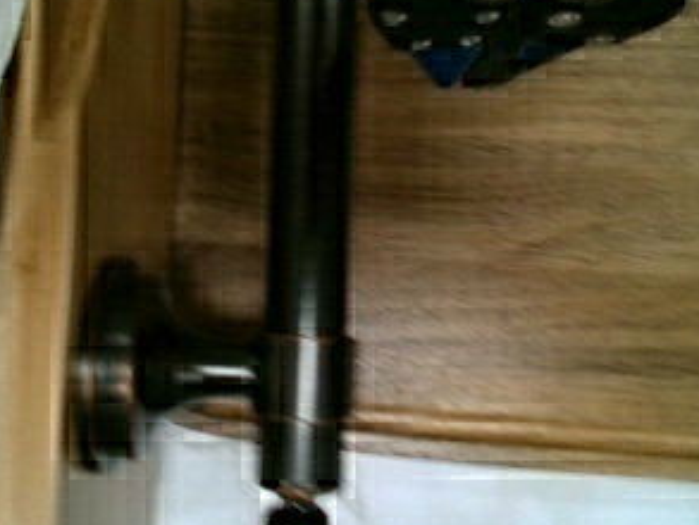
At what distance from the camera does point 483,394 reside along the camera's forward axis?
0.809ft

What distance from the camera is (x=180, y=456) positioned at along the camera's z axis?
0.254 m

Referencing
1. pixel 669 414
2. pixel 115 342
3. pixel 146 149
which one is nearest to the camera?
pixel 115 342

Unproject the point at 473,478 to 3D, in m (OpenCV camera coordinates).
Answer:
(0.043, 0.075, 0.257)

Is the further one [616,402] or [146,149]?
[616,402]

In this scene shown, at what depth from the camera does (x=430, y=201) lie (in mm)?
250

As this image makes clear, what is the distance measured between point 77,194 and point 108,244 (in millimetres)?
23

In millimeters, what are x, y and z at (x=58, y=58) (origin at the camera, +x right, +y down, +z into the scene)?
(-62, -43, 154)

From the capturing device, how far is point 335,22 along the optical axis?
182 mm

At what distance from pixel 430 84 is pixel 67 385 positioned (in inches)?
6.26

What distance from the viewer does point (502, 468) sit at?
257 mm

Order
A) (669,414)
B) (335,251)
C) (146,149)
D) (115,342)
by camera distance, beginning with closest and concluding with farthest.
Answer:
1. (115,342)
2. (335,251)
3. (146,149)
4. (669,414)

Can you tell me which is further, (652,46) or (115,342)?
(652,46)

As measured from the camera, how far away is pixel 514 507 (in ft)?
0.840

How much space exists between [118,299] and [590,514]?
0.180m

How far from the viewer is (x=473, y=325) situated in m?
0.248

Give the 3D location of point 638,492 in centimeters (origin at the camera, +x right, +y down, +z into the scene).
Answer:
(9.8, 7.9, 25.6)

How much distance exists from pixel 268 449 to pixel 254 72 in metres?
0.135

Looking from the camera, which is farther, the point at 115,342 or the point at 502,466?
the point at 502,466

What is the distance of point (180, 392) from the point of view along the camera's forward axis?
0.169 metres

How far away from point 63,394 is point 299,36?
10.0 centimetres

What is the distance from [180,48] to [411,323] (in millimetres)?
121

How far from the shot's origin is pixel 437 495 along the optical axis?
256 mm
